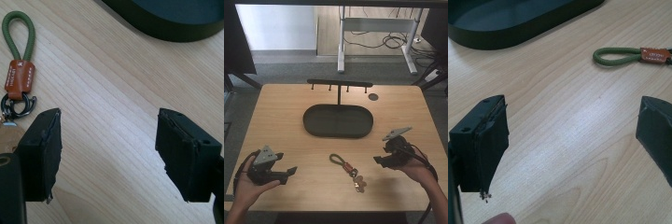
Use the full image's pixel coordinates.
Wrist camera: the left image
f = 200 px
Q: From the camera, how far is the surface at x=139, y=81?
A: Approximately 21.0 cm
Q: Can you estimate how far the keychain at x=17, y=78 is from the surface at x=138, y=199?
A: Approximately 15.8 cm
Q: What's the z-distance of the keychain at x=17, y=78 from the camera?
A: Approximately 18.7 cm
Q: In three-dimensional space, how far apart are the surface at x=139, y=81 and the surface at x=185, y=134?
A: Approximately 13.8 cm
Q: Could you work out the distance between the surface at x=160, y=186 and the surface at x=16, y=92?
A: Approximately 15.7 cm
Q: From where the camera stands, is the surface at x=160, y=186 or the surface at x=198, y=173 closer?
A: The surface at x=198, y=173
